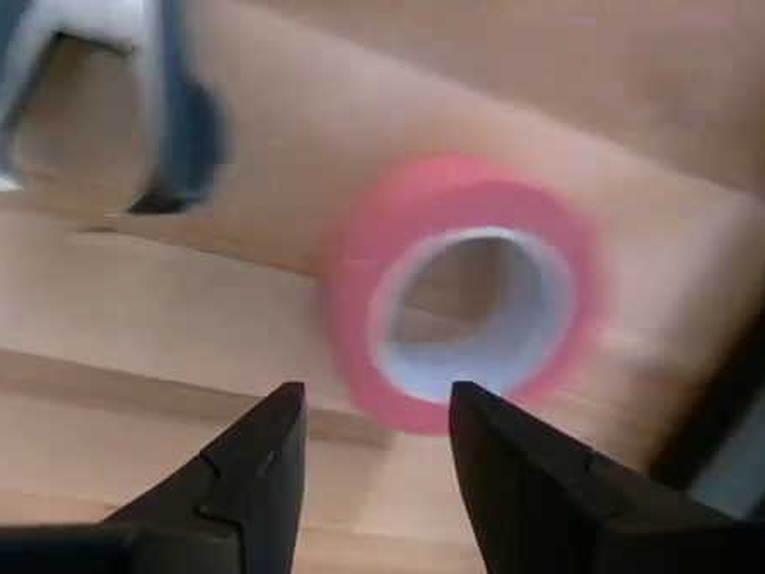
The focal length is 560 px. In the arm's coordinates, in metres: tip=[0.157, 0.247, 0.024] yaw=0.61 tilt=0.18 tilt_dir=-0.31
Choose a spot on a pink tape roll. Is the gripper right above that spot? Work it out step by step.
Pink tape roll: at (468, 316)
Where the gripper would land: (378, 372)
Gap right in the image ≈ 0.025 m
Gap up in the image ≈ 0.003 m
Image right, in the arm's axes = (cos(yaw), sin(yaw)) = (cos(0.61), sin(0.61)) = (0.820, 0.573)
Image up, in the arm's axes = (-sin(yaw), cos(yaw)) = (-0.573, 0.820)
Move = gap right * image right + gap up * image up = 0.025 * (0.820, 0.573) + 0.003 * (-0.573, 0.820) = (0.019, 0.017) m
Target = tip + move = (0.157, 0.247) + (0.019, 0.017) = (0.176, 0.264) m
Distance to move = sqrt(0.019^2 + 0.017^2) = 0.025 m
Lined up (within 0.02 m)? 0.025 >= 0.02, so no
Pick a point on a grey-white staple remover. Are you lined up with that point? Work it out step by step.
Grey-white staple remover: at (180, 123)
Where the gripper would land: (378, 372)
Gap right in the image ≈ -0.035 m
Gap up in the image ≈ 0.051 m
Image right, in the arm's axes = (cos(yaw), sin(yaw)) = (cos(0.61), sin(0.61)) = (0.820, 0.573)
Image up, in the arm's axes = (-sin(yaw), cos(yaw)) = (-0.573, 0.820)
Move = gap right * image right + gap up * image up = -0.035 * (0.820, 0.573) + 0.051 * (-0.573, 0.820) = (-0.058, 0.022) m
Target = tip + move = (0.157, 0.247) + (-0.058, 0.022) = (0.099, 0.269) m
Distance to move = sqrt((-0.058)^2 + 0.022^2) = 0.062 m
Lined up (within 0.02 m)? 0.062 >= 0.02, so no
